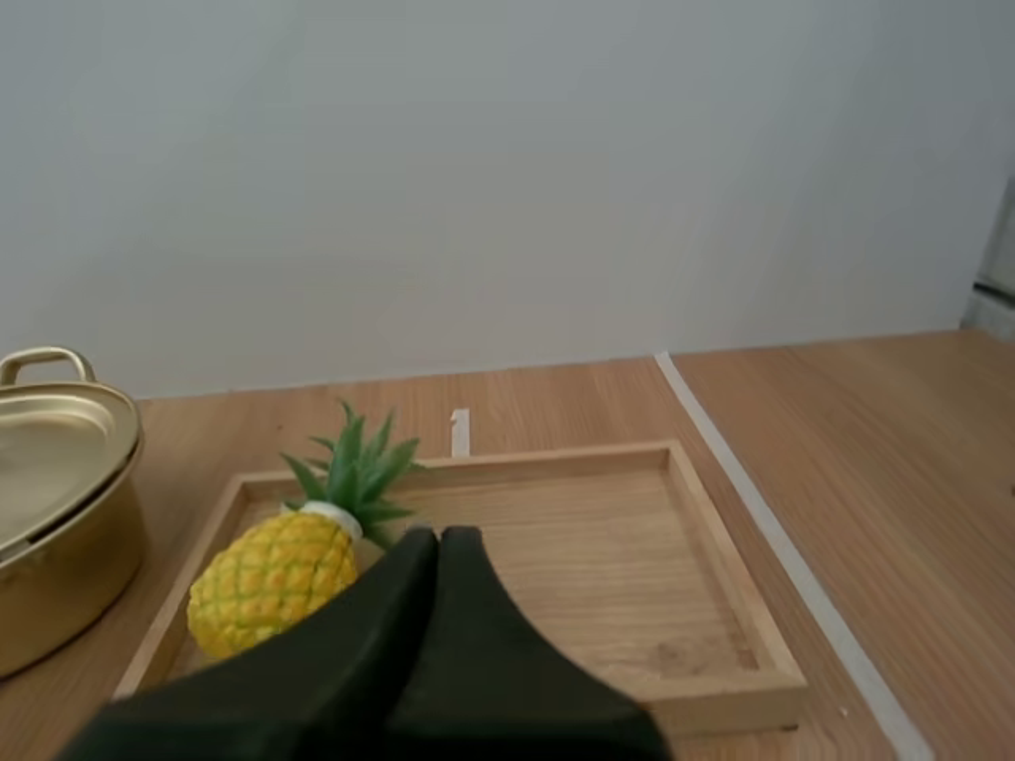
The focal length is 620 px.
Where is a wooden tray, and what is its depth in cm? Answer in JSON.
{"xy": [611, 547], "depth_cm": 31.0}
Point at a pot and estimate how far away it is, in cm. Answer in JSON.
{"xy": [72, 530], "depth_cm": 26.1}
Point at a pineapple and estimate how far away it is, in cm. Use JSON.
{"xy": [291, 563], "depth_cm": 23.6}
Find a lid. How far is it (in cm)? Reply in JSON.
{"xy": [68, 435], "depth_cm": 31.7}
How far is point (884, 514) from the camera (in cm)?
33.1
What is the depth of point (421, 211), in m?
0.437
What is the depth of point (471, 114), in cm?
40.7
